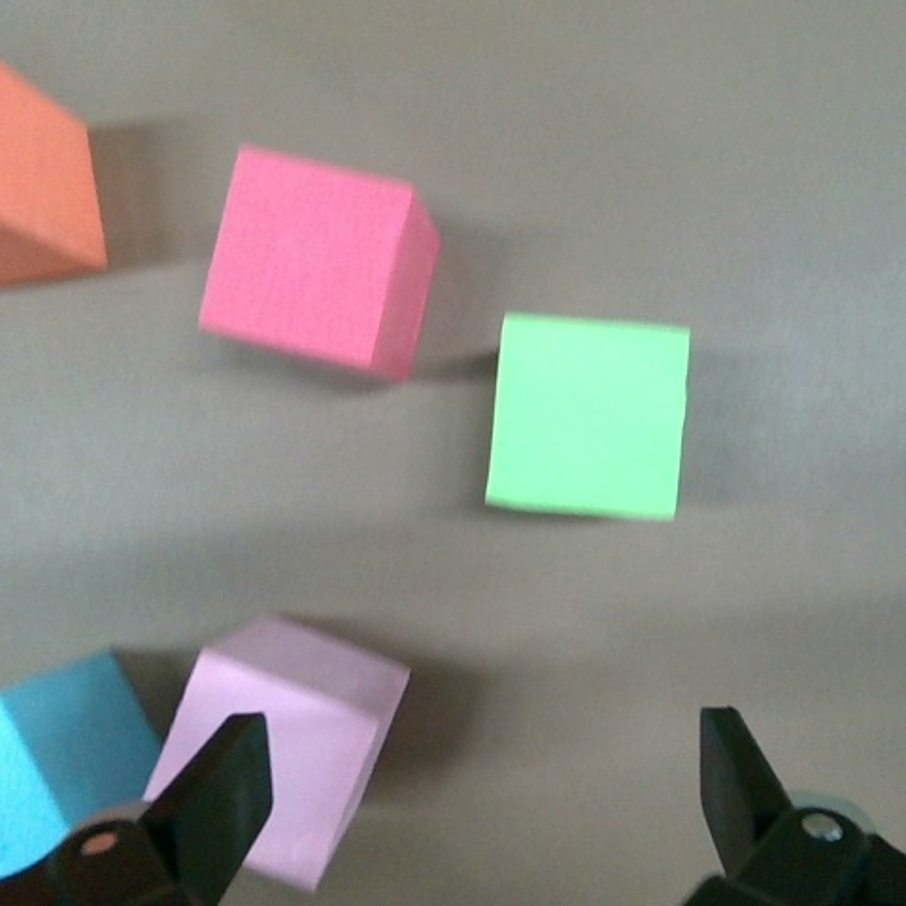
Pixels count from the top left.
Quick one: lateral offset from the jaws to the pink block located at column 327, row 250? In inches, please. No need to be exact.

left: 2

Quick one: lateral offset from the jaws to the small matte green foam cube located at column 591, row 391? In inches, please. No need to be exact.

right: 1

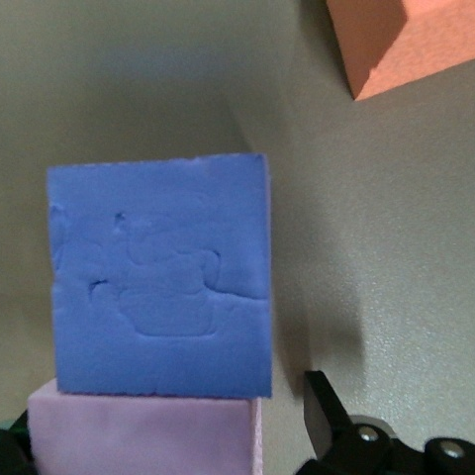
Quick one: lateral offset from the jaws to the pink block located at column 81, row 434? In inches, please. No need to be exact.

left: 1

